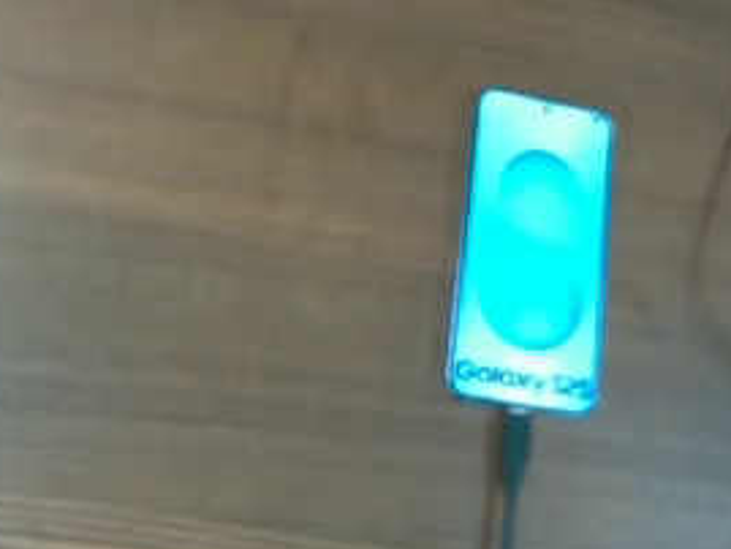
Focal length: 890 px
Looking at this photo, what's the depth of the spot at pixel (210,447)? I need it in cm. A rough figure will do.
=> 36 cm
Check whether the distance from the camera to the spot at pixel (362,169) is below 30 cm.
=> no
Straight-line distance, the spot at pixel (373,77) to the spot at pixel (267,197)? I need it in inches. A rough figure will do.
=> 3 in
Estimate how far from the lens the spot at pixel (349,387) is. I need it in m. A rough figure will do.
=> 0.38 m
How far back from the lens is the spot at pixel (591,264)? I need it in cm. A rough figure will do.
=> 42 cm
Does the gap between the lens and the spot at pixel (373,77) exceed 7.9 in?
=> yes
